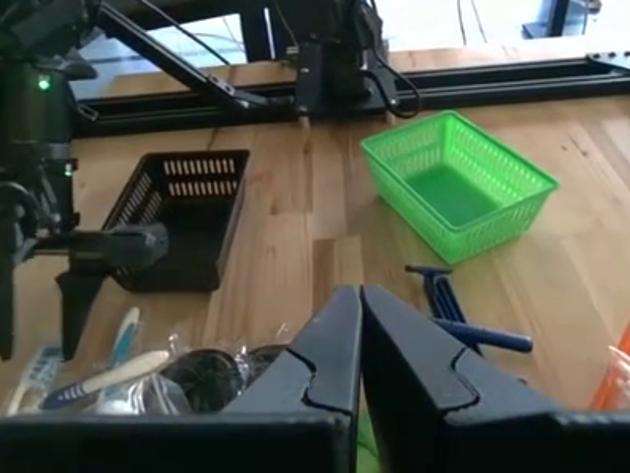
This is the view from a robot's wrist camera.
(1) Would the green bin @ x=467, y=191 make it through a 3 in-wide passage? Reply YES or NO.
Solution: NO.
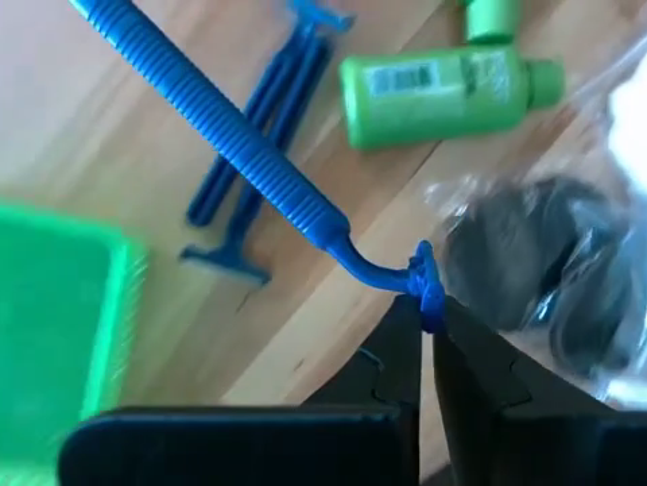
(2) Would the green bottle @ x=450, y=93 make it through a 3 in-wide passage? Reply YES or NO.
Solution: YES.
